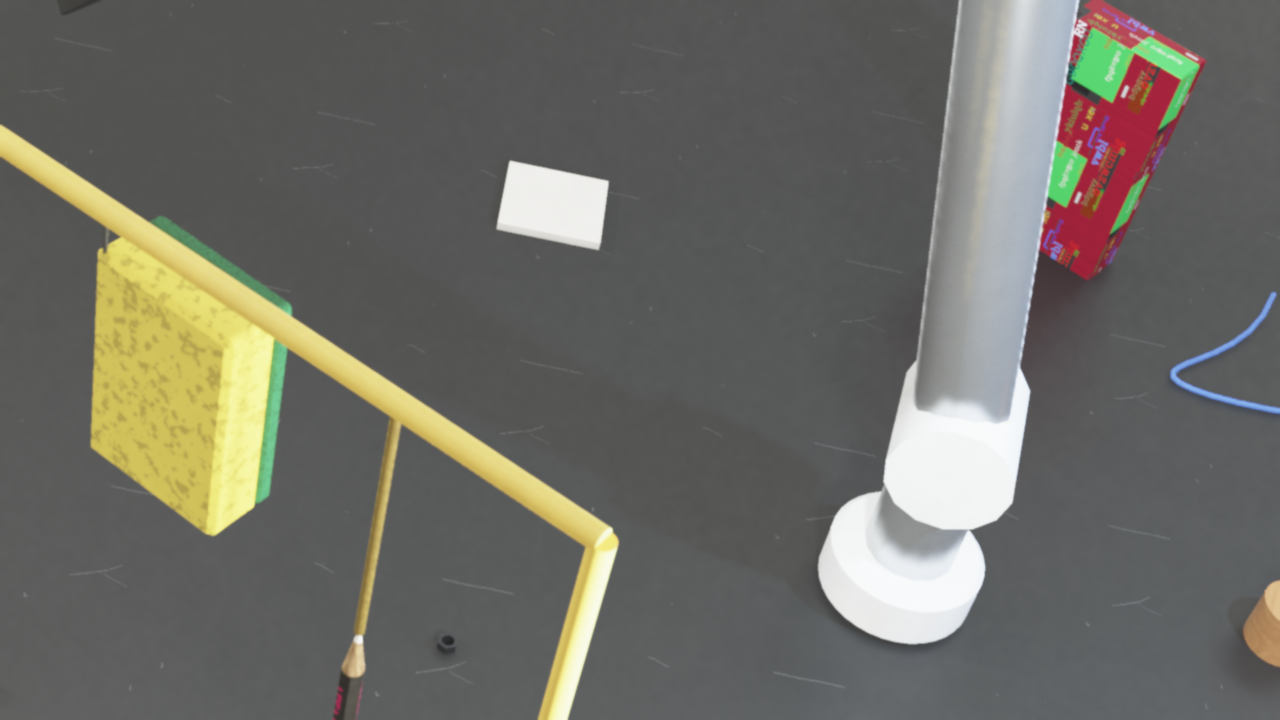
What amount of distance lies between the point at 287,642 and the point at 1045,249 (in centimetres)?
63.6

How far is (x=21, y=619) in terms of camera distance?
1.00 m

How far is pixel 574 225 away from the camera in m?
1.31

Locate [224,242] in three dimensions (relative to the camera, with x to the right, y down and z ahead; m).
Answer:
(-0.256, -0.072, 1.242)

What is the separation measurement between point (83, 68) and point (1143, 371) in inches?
28.81

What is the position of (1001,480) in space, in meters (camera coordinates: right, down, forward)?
(0.184, 0.061, 1.026)

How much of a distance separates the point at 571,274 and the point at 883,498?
292mm

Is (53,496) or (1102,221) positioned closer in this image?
(53,496)

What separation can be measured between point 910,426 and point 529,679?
0.24m

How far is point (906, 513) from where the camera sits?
1.07 metres

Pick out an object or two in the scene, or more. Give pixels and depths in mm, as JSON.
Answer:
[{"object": "box", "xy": [1111, 132], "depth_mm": 1330}, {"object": "nut", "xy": [447, 638], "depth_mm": 1048}]

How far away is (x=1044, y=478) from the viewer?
4.057ft

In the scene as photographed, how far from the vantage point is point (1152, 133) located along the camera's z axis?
4.301ft

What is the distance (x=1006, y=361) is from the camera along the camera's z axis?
100.2 centimetres

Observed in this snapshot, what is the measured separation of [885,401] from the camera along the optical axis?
1259mm

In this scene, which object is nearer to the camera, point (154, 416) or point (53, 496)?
point (154, 416)

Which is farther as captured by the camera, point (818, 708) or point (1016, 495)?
point (1016, 495)

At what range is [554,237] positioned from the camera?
4.286 ft
